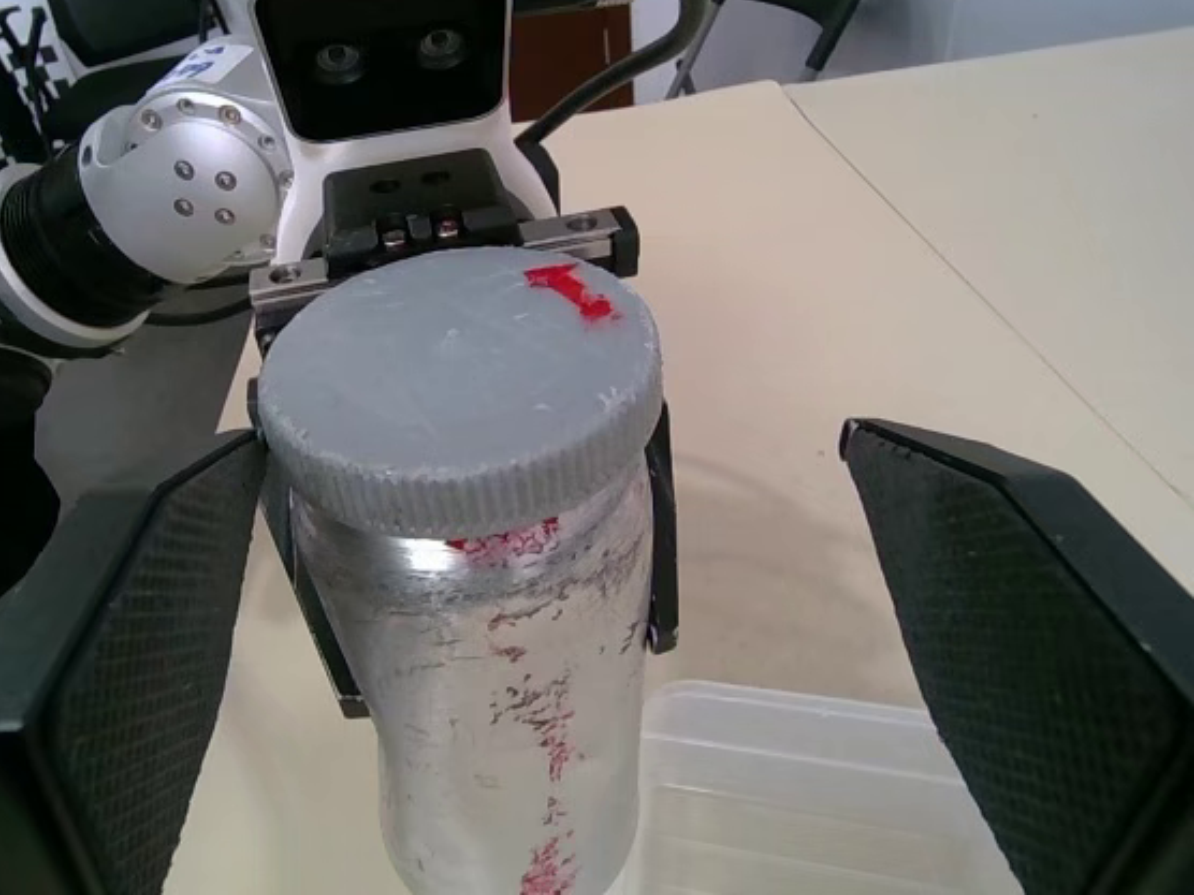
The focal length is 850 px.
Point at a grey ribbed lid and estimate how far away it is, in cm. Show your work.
Position in the image: (460, 391)
Edge pixels: (260, 413), (660, 373)
Apparent size = sqrt((660 - 260)^2 + (413 - 373)^2) = 402 px
True size: about 4.5 cm
Distance = focal length * true size / apparent size = 850 * 4.5 / 402 = 9.5 cm
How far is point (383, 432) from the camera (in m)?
0.09
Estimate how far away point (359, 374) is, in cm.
9.8
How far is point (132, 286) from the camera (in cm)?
27.2
